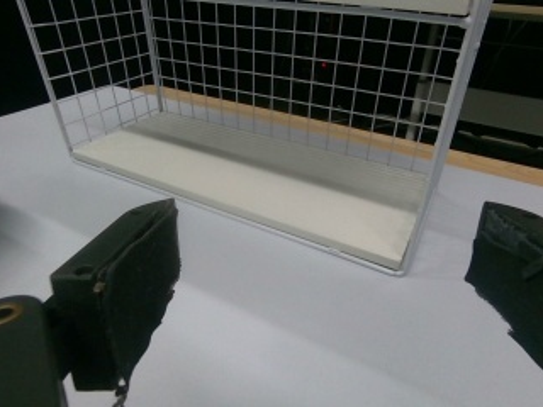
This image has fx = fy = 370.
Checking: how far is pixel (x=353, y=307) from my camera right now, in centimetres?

26.6 cm, roughly.

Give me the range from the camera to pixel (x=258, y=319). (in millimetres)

I'd estimate 257 mm.

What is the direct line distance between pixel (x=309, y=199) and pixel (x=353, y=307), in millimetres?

They're about 126 mm apart.

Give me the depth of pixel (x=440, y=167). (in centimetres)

Somewhere near 26.9 cm.

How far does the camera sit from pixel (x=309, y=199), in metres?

Depth: 0.361 m.

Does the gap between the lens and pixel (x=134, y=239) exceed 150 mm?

No

